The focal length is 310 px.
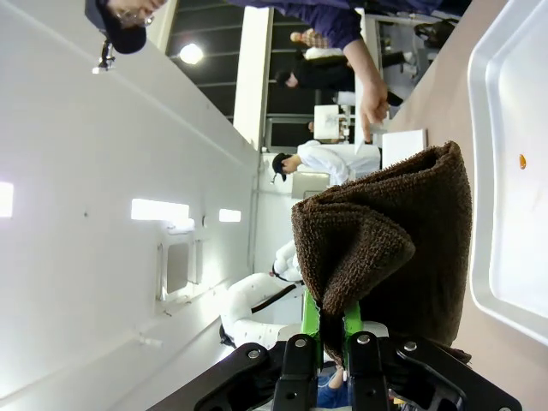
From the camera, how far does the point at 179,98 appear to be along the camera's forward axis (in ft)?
10.212

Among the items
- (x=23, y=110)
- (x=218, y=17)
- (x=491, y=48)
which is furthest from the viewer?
(x=218, y=17)

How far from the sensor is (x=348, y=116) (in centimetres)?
512.7

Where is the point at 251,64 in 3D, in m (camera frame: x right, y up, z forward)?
(-0.351, 2.925, 5.606)

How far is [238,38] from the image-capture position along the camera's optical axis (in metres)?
5.606

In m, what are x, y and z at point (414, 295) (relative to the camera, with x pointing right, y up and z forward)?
(0.065, -0.036, 0.126)

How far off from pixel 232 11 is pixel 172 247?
523.7 cm

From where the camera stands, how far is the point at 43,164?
1.485 m

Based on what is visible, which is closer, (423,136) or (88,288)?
(423,136)

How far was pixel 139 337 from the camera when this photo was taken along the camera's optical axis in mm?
2484

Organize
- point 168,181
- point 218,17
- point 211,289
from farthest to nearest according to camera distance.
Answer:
point 218,17
point 211,289
point 168,181

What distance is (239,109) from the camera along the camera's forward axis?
562.7 centimetres

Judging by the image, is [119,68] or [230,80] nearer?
[119,68]

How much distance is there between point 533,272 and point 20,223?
1.984 m

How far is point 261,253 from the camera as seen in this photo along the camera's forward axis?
585.7 cm

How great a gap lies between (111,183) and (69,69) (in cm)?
92.2

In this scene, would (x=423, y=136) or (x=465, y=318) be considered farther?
(x=423, y=136)

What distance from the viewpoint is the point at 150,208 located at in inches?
106.26

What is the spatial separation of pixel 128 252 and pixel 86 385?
1139 mm

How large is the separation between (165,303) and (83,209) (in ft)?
4.764

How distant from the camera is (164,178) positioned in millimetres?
2950

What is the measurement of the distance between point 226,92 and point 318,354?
240.11 inches

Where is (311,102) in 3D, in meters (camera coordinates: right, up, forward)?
(0.820, 2.208, 5.825)
